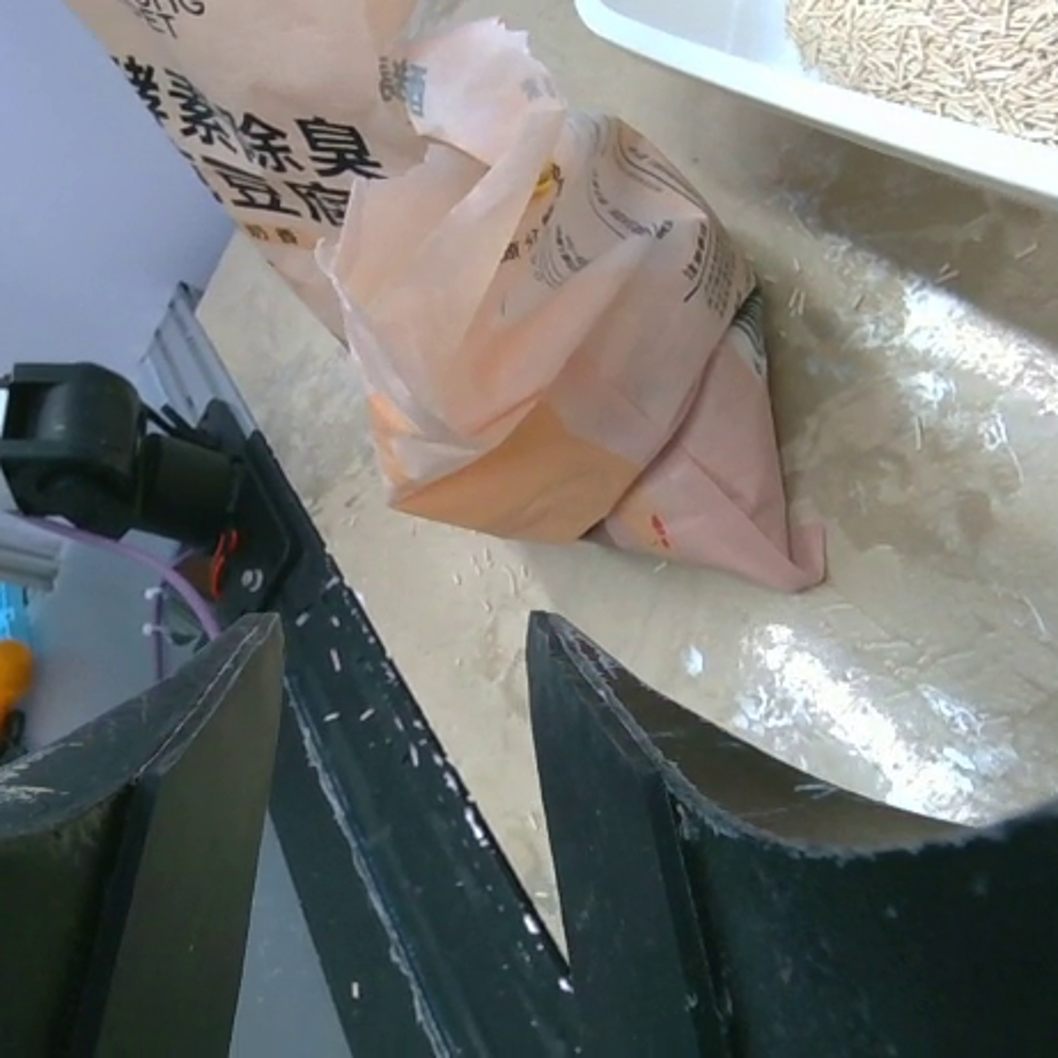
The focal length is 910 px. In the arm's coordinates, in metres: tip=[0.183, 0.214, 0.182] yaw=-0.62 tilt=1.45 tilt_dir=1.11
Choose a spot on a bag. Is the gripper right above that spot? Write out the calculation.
Bag: at (531, 288)
Going straight down, the gripper lands at: (890, 770)
Error right in the image: about -0.001 m
Error up in the image: about 0.100 m
Image right, in the arm's axes = (cos(yaw), sin(yaw)) = (cos(-0.62), sin(-0.62)) = (0.814, -0.581)
Image up, in the arm's axes = (-sin(yaw), cos(yaw)) = (0.581, 0.814)
Move = error right * image right + error up * image up = -0.001 * (0.814, -0.581) + 0.100 * (0.581, 0.814) = (0.057, 0.082) m
Target = tip + move = (0.183, 0.214) + (0.057, 0.082) = (0.240, 0.296) m
Distance to move = sqrt(0.057^2 + 0.082^2) = 0.100 m
Lined up (within 0.02 m)? 0.100 >= 0.02, so no
